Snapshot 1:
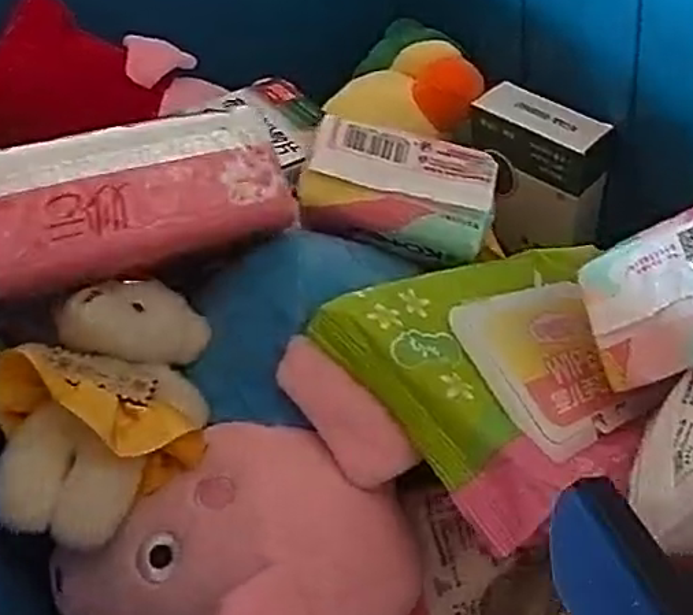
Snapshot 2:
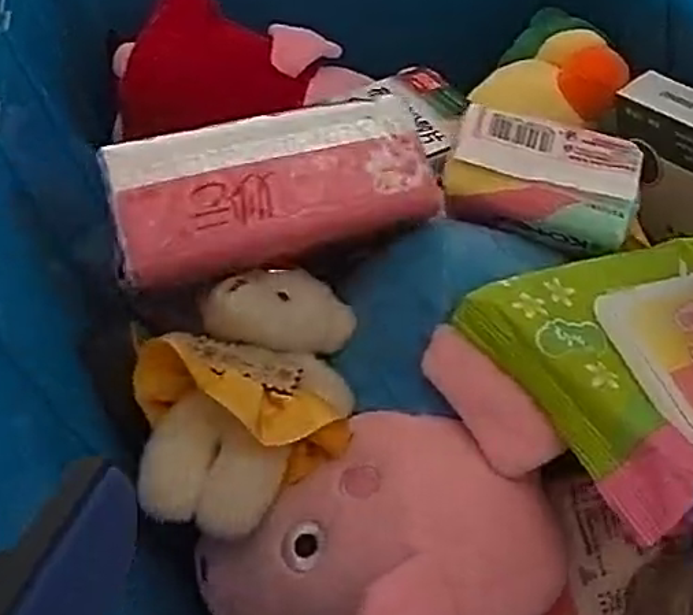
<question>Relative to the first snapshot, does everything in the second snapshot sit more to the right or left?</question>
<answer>right</answer>
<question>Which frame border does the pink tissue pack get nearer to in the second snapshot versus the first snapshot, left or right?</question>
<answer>right</answer>
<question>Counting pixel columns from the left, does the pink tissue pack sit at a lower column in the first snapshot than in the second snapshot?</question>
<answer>yes</answer>
